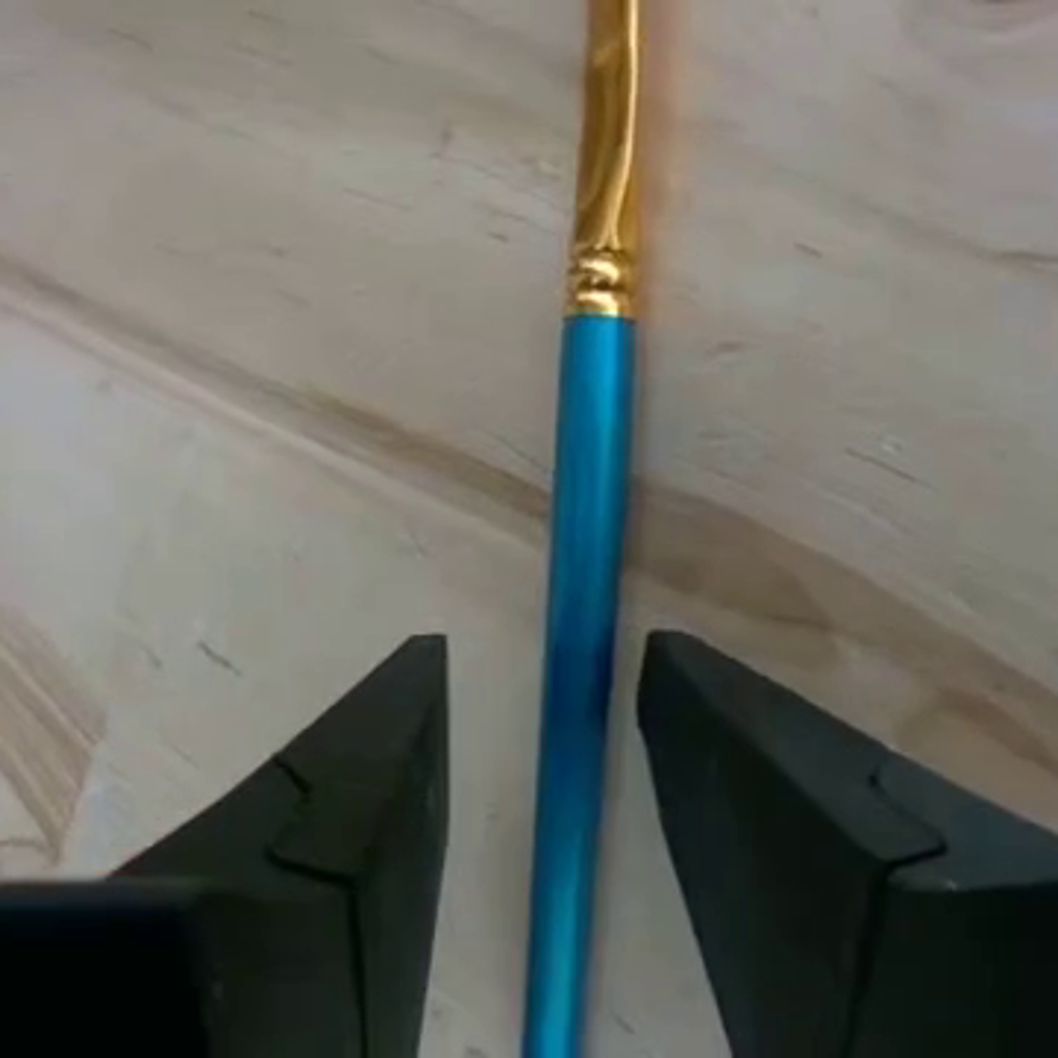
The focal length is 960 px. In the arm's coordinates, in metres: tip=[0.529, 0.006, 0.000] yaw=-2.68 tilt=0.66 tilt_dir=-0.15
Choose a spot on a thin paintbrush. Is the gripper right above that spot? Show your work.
Thin paintbrush: at (603, 327)
Spot straight below the gripper: (581, 679)
Offset right in the image ≈ 0.003 m
Offset up in the image ≈ 0.041 m
Image right, in the arm's axes = (cos(yaw), sin(yaw)) = (cos(-2.68), sin(-2.68)) = (-0.895, -0.445)
Image up, in the arm's axes = (-sin(yaw), cos(yaw)) = (0.445, -0.895)
Move = offset right * image right + offset up * image up = 0.003 * (-0.895, -0.445) + 0.041 * (0.445, -0.895) = (0.016, -0.038) m
Target = tip + move = (0.529, 0.006) + (0.016, -0.038) = (0.545, -0.032) m
Length of the move = sqrt(0.016^2 + (-0.038)^2) = 0.041 m
Lined up (within 0.02 m)? 0.041 >= 0.02, so no
